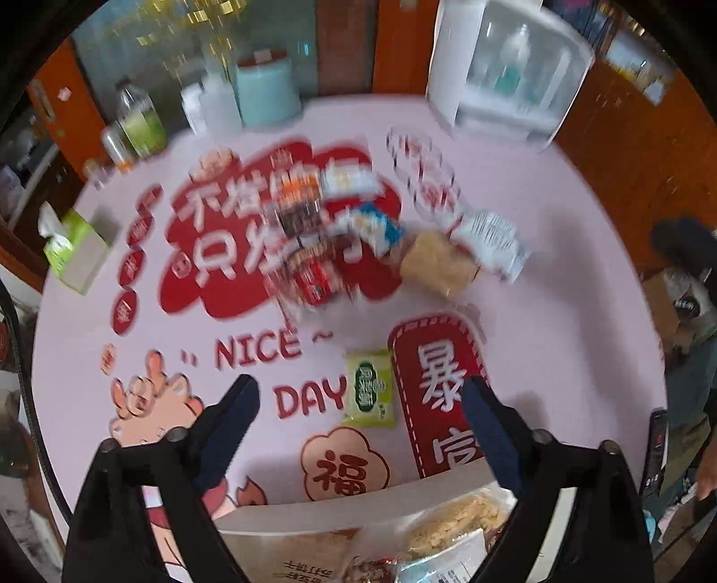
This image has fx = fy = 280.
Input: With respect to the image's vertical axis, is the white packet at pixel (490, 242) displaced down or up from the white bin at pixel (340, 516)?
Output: Up.
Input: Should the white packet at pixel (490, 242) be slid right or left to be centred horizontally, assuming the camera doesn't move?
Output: Left.
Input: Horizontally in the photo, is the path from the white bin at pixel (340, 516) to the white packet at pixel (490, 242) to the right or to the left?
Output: Right.
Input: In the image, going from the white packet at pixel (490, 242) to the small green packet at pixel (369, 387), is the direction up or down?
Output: Down.
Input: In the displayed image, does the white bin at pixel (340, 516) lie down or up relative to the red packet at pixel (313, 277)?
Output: Down.
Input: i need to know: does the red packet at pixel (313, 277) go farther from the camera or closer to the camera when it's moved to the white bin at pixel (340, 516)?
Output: Closer.
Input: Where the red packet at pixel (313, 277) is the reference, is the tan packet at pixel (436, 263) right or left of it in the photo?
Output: Right.
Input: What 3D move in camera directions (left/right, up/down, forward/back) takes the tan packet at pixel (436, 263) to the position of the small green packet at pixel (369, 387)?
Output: 0.070 m left; 0.113 m down; 0.036 m back.
